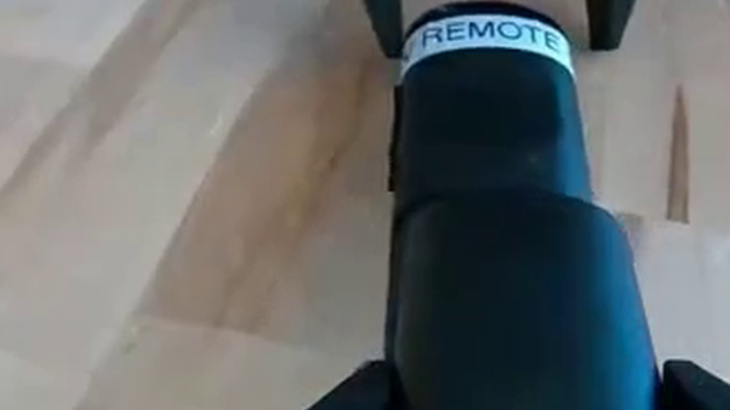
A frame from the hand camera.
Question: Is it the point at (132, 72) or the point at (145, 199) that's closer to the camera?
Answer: point at (145, 199)

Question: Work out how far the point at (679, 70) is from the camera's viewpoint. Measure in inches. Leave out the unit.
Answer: 7.3

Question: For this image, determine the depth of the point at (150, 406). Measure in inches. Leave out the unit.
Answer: 5.3

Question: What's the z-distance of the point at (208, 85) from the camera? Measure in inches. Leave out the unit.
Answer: 7.6

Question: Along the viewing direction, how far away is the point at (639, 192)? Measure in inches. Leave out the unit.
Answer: 6.2

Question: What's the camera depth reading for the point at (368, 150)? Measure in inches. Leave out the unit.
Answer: 6.8

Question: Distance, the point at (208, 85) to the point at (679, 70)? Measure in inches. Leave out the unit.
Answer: 4.8

